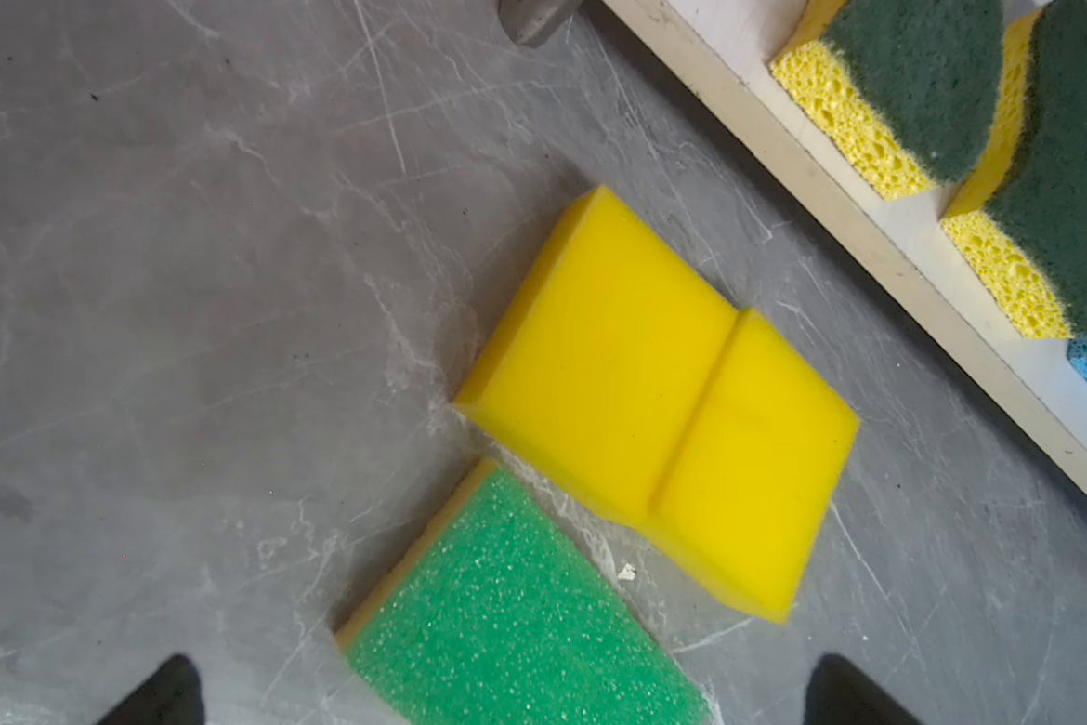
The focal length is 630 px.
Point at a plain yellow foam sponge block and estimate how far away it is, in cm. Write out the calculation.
Location: (650, 392)
Opposite edges: (600, 514), (753, 312)
Apparent size = √((753 - 600)² + (514 - 312)²) = 253 px
Real size ≈ 9.2 cm
Depth = focal length · real size / apparent size = 630 · 9.2 / 253 = 22.9 cm
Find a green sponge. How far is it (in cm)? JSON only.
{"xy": [495, 640], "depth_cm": 19.0}
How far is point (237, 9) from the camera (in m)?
0.193
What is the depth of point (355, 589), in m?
0.194
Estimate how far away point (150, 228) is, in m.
0.177
